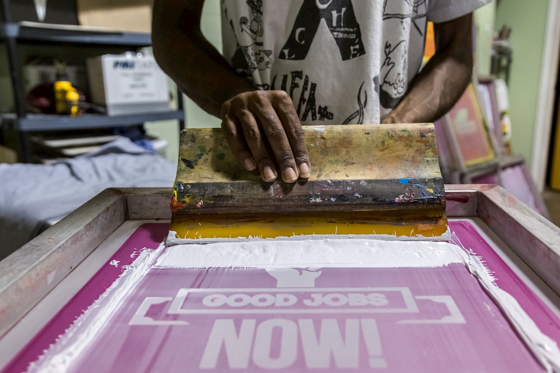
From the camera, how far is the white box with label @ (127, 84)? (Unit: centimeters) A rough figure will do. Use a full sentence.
The white box with label @ (127, 84) sits 182 centimeters from the camera.

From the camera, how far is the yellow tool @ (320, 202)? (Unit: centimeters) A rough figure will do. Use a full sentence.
The yellow tool @ (320, 202) sits 72 centimeters from the camera.

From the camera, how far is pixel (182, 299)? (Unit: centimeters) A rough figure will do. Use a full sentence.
Pixel (182, 299) sits 59 centimeters from the camera.

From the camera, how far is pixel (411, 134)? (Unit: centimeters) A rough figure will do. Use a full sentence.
Pixel (411, 134) sits 75 centimeters from the camera.

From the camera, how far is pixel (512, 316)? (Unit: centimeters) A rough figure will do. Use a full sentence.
Pixel (512, 316) sits 55 centimeters from the camera.

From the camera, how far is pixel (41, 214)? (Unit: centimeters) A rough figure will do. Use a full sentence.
Pixel (41, 214) sits 118 centimeters from the camera.

